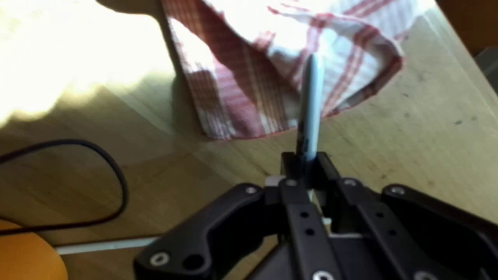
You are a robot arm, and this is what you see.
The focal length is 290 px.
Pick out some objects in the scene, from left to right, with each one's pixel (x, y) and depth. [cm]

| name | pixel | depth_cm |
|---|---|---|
| orange object | [28, 256] | 21.7 |
| white stick | [78, 248] | 24.3 |
| red white striped cloth | [242, 62] | 18.9 |

